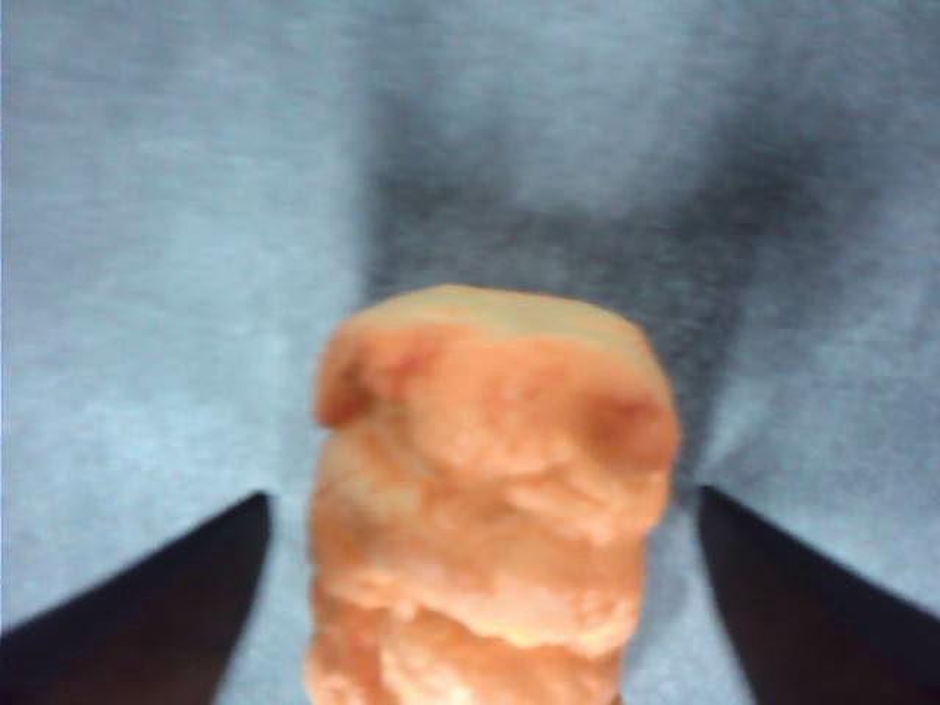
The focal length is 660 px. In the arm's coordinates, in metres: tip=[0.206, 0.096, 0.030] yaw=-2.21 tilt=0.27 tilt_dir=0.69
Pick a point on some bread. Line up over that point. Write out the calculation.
Bread: pixel (501, 448)
Spot straight below the gripper: (487, 509)
Gap right in the picture ≈ 0.009 m
Gap up in the picture ≈ 0.027 m
Picture right, in the arm's axes = (cos(yaw), sin(yaw)) = (cos(-2.21), sin(-2.21)) = (-0.597, -0.803)
Picture up, in the arm's axes = (-sin(yaw), cos(yaw)) = (0.803, -0.597)
Move = gap right × picture right + gap up × picture up = 0.009 × (-0.597, -0.803) + 0.027 × (0.803, -0.597) = (0.016, -0.023) m
New position = tip + move = (0.206, 0.096) + (0.016, -0.023) = (0.222, 0.073) m
Distance to move = √(0.016² + (-0.023)²) = 0.028 m
Lined up to begin with (within 0.02 m)? 0.028 ≥ 0.02, so no
